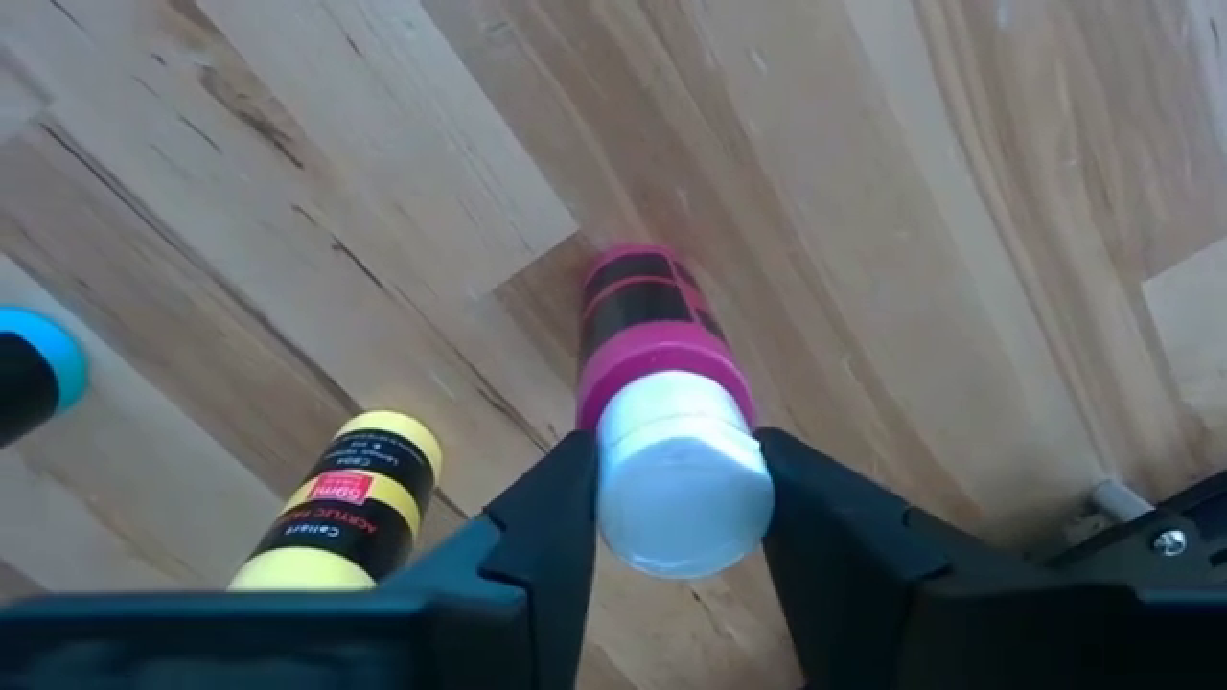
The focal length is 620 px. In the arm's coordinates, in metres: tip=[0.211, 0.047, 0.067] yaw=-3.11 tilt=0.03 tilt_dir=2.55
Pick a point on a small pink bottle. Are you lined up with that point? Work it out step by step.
Small pink bottle: at (656, 391)
Going straight down, the gripper lands at: (686, 449)
Offset right in the picture ≈ -0.006 m
Offset up in the picture ≈ 0.012 m
Picture right, in the arm's axes = (cos(yaw), sin(yaw)) = (cos(-3.11), sin(-3.11)) = (-1.000, -0.032)
Picture up, in the arm's axes = (-sin(yaw), cos(yaw)) = (0.032, -1.000)
Move = offset right * picture right + offset up * picture up = -0.006 * (-1.000, -0.032) + 0.012 * (0.032, -1.000) = (0.006, -0.012) m
Goal = tip + move = (0.211, 0.047) + (0.006, -0.012) = (0.217, 0.035) m
Length of the move = sqrt(0.006^2 + (-0.012)^2) = 0.013 m
Lined up (within 0.02 m)? 0.013 < 0.02, so yes
